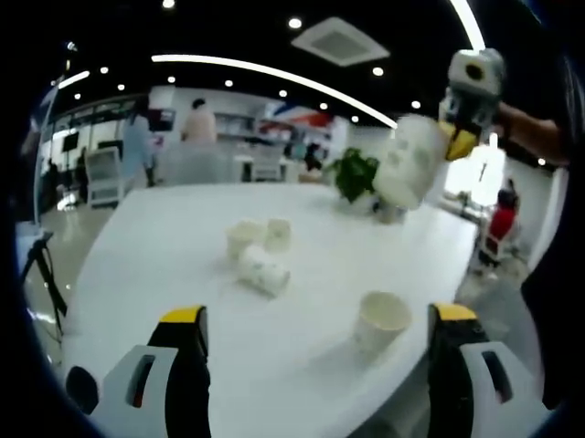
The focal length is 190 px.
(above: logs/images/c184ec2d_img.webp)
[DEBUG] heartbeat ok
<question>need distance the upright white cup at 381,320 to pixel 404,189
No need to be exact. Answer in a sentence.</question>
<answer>Going straight from the upright white cup at 381,320 to pixel 404,189 covers 17 centimeters.</answer>
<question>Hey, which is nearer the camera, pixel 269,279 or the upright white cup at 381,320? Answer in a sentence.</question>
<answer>When pixel 269,279 and the upright white cup at 381,320 are compared by distance to the camera, the closer is the upright white cup at 381,320.</answer>
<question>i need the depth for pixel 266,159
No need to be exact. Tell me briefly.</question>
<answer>The z-distance from the camera to pixel 266,159 is 286 centimeters.</answer>
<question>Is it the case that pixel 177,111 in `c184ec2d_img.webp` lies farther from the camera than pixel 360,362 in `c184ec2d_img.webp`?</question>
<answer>yes</answer>
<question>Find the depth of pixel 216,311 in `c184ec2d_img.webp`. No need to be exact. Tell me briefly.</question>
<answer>The depth at pixel 216,311 in `c184ec2d_img.webp` is 26 centimeters.</answer>
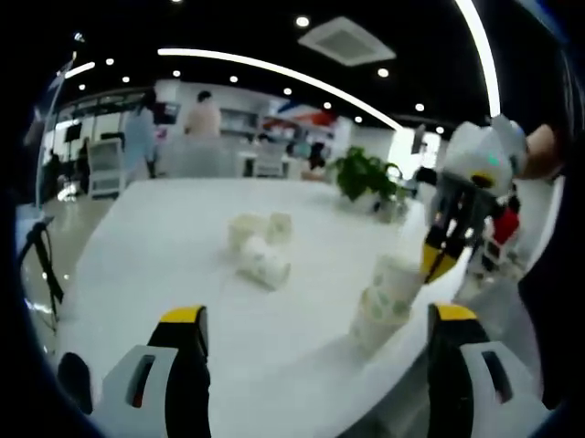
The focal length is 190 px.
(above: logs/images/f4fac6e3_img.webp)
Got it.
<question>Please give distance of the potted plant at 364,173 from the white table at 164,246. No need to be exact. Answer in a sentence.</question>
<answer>The direct distance between the potted plant at 364,173 and the white table at 164,246 works out to 76 centimeters.</answer>
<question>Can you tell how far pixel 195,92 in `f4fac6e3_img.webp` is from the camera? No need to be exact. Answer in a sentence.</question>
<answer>Pixel 195,92 in `f4fac6e3_img.webp` has a depth from the camera of 338 centimeters.</answer>
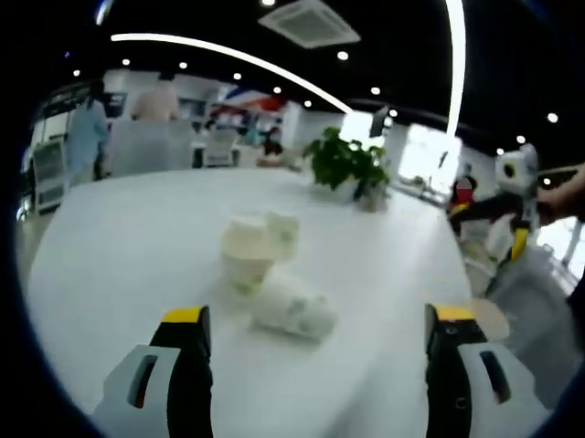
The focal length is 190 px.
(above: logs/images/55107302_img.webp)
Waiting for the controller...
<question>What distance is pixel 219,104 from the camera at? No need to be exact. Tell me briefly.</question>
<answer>Pixel 219,104 sits 396 centimeters from the camera.</answer>
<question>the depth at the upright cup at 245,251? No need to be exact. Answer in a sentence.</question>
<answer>The distance from the camera to the upright cup at 245,251 is 20 centimeters.</answer>
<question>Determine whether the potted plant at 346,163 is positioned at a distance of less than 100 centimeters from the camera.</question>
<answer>yes</answer>
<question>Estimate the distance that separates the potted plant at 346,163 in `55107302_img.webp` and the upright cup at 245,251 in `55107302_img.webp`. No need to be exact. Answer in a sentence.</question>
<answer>The Euclidean distance from the potted plant at 346,163 in `55107302_img.webp` to the upright cup at 245,251 in `55107302_img.webp` measures 62 centimeters.</answer>
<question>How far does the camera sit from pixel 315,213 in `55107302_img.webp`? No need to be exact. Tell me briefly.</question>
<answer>Pixel 315,213 in `55107302_img.webp` lies at roughly 62 centimeters from the camera.</answer>
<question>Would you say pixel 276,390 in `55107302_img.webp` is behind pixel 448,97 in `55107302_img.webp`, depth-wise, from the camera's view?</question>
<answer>no</answer>
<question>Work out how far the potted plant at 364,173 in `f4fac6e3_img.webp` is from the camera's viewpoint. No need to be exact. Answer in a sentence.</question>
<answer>The potted plant at 364,173 in `f4fac6e3_img.webp` lies at roughly 79 centimeters from the camera.</answer>
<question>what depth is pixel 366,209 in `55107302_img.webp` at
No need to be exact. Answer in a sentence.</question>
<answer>From where the picture was taken, pixel 366,209 in `55107302_img.webp` is about 81 centimeters away.</answer>
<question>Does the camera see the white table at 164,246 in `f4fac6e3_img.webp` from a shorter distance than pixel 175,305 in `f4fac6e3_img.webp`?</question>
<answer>no</answer>
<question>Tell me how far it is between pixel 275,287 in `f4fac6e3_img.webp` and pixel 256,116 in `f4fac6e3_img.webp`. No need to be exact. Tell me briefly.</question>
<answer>From pixel 275,287 in `f4fac6e3_img.webp` to pixel 256,116 in `f4fac6e3_img.webp` it is 542 centimeters.</answer>
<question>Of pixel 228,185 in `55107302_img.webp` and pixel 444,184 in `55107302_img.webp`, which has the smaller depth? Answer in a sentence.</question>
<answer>Between pixel 228,185 in `55107302_img.webp` and pixel 444,184 in `55107302_img.webp`, the one closer to the camera is pixel 228,185 in `55107302_img.webp`.</answer>
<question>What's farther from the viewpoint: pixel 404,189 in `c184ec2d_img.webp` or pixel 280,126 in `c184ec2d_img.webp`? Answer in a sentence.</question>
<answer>Of pixel 404,189 in `c184ec2d_img.webp` and pixel 280,126 in `c184ec2d_img.webp`, the one sitting further away is pixel 280,126 in `c184ec2d_img.webp`.</answer>
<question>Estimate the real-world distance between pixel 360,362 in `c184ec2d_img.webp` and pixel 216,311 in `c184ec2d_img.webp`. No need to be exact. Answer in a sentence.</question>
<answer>The direct distance between pixel 360,362 in `c184ec2d_img.webp` and pixel 216,311 in `c184ec2d_img.webp` works out to 23 centimeters.</answer>
